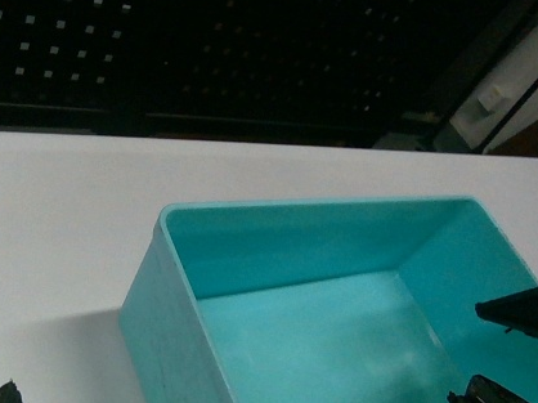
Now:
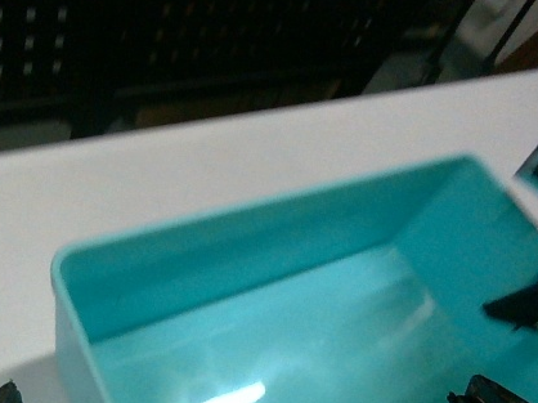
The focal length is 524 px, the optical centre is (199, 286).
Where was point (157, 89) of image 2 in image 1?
[185, 118]
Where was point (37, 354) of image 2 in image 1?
[100, 308]
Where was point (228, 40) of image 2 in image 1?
[254, 86]
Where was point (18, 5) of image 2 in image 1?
[82, 22]
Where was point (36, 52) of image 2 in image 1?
[87, 65]
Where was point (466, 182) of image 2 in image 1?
[467, 222]
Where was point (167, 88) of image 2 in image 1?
[194, 119]
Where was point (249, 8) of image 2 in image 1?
[277, 61]
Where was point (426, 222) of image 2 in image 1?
[430, 254]
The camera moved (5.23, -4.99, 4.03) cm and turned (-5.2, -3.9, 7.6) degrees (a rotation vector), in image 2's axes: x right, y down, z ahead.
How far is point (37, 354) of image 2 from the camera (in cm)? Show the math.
In image 1: (100, 308)
Lens distortion: small
With the camera's turn undone = (100, 308) rotated by (5.2, 3.9, -7.6) degrees = (137, 271)
Disparity in x = 137 - 37 = 100 px
Pixels from centre = 137 - 199 = -62 px
Depth = (focal length · move right - pixels from centre · move ahead) / disparity = (524 · 5.23 - (-62) · 4.03) / 100 = (2740.52 - (-249.86)) / 100 = 2990.38 / 100 = 29.9 cm
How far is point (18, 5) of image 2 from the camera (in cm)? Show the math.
In image 1: (82, 22)
Lens distortion: small
With the camera's turn undone = (82, 22) rotated by (5.2, 3.9, -7.6) degrees = (76, -19)
Disparity in x = 76 - 18 = 58 px
Pixels from centre = 76 - 199 = -123 px
Depth = (focal length · move right - pixels from centre · move ahead) / disparity = (524 · 5.23 - (-123) · 4.03) / 58 = (2740.52 - (-495.69)) / 58 = 3236.21 / 58 = 55.8 cm
